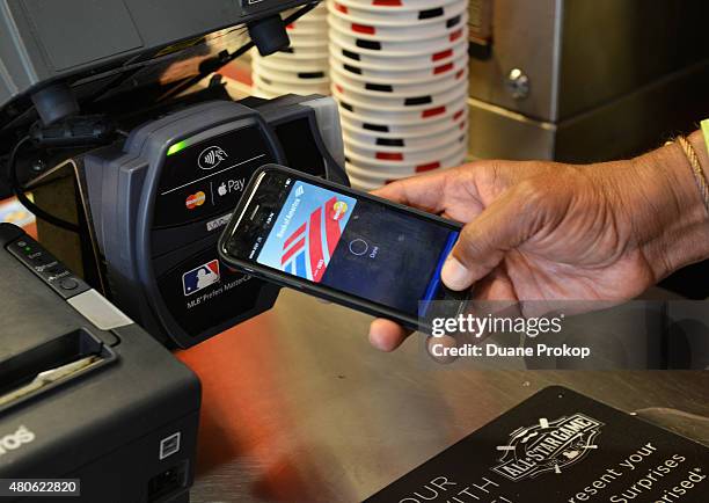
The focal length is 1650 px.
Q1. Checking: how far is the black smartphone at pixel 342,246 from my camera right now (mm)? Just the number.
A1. 894

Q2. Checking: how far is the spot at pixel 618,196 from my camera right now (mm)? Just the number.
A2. 931

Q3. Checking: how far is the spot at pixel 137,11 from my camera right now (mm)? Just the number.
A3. 845

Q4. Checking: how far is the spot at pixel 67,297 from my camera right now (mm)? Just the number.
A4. 830

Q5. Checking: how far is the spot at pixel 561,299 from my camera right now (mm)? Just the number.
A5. 974

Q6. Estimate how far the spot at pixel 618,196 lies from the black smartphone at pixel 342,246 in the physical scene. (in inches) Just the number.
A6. 6.4

